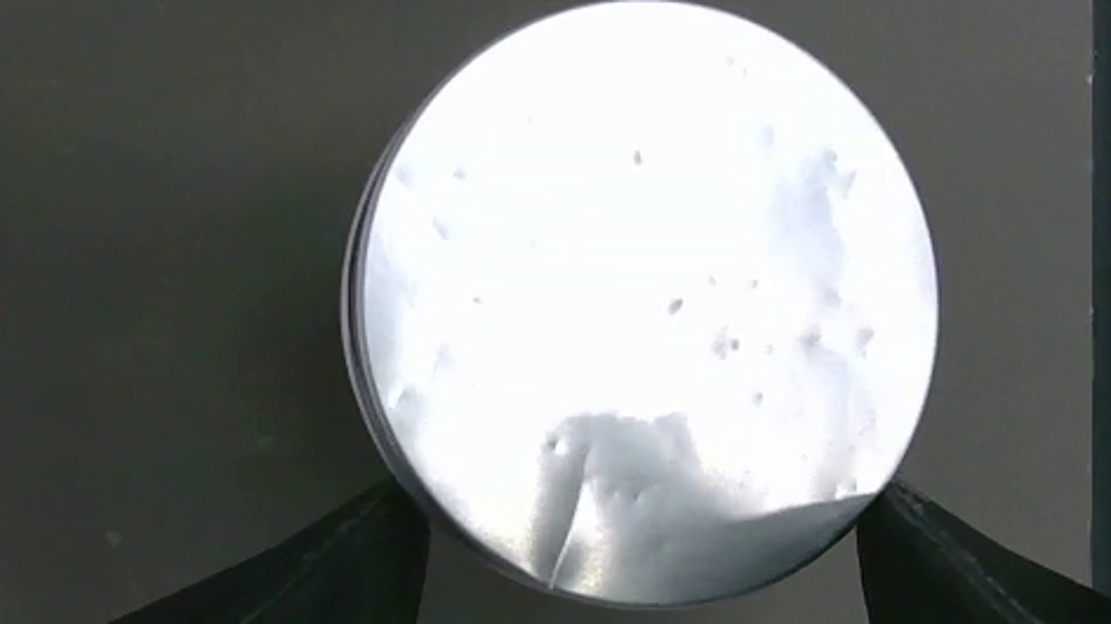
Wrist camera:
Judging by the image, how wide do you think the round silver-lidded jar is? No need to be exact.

Around 3 in.

